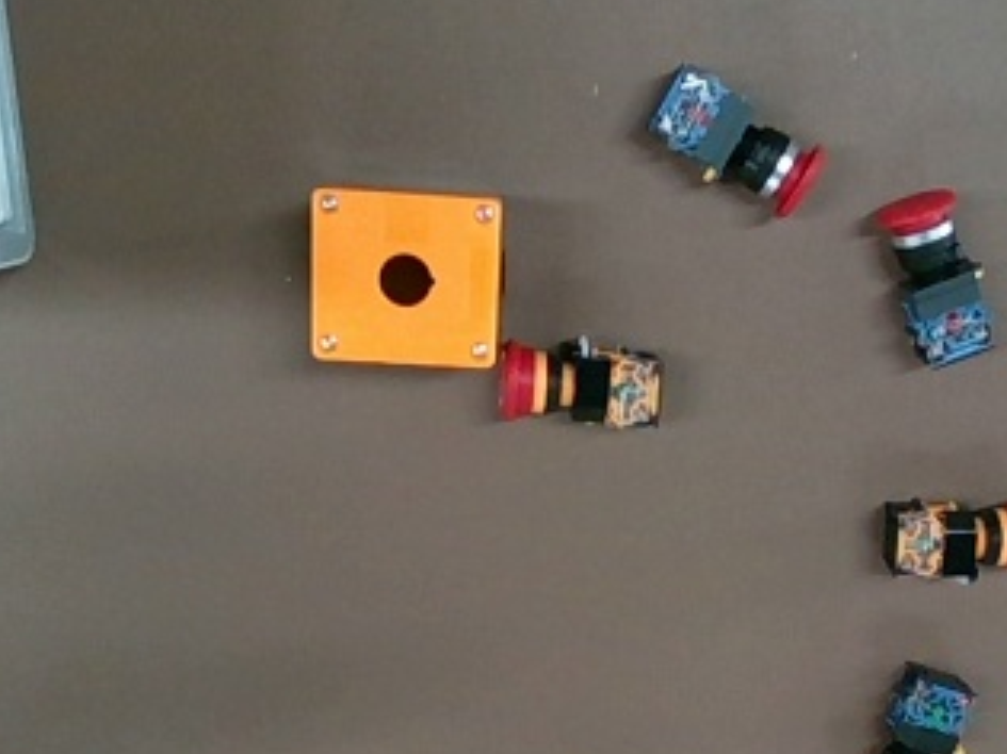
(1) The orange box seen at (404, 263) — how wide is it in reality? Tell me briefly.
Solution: In reality, the orange box seen at (404, 263) is 7.8 centimeters wide.
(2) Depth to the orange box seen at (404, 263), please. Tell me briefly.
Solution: Measured from the camera, the orange box seen at (404, 263) is 52.6 centimeters away.
